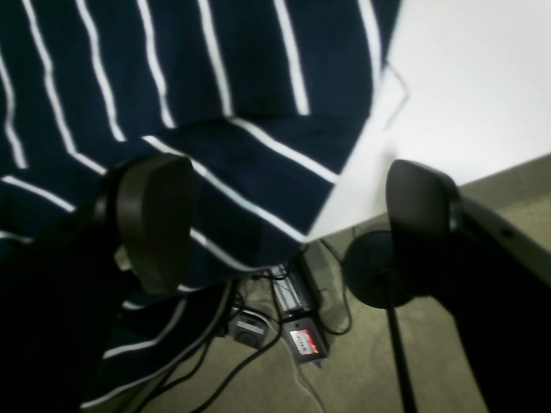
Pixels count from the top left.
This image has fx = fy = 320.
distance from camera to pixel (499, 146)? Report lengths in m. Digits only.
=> 0.110
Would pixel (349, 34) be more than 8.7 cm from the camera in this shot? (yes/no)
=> Yes
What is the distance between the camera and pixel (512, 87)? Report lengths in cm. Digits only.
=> 10.6
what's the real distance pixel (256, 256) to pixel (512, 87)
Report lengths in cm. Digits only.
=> 11.7
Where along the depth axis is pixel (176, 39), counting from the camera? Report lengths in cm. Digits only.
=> 13.3
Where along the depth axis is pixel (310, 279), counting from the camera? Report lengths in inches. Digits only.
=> 33.6
